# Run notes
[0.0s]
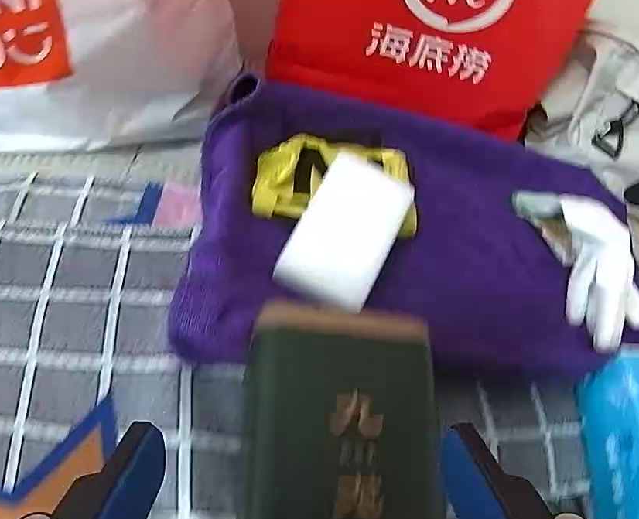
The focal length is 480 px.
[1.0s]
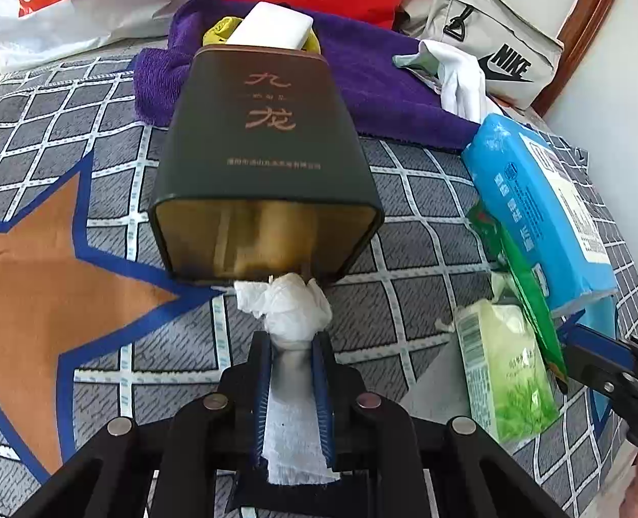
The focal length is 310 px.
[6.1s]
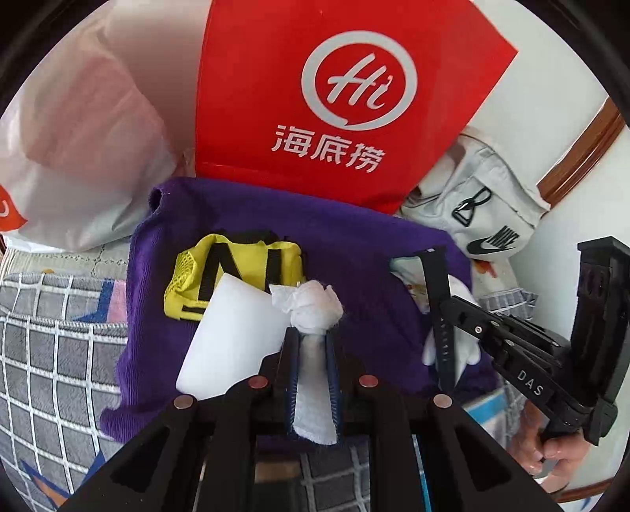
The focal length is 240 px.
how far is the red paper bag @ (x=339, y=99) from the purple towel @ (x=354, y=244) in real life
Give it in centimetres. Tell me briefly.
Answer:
Just about 15 cm.
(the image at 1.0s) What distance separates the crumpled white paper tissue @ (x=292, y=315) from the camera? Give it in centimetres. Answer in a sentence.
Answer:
It's about 11 cm away.
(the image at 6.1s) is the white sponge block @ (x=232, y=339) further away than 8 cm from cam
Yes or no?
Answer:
yes
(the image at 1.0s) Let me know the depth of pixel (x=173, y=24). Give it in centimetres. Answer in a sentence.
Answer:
It's 21 cm away.
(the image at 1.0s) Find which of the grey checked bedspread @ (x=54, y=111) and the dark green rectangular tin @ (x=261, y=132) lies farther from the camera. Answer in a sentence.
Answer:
The grey checked bedspread is deeper.
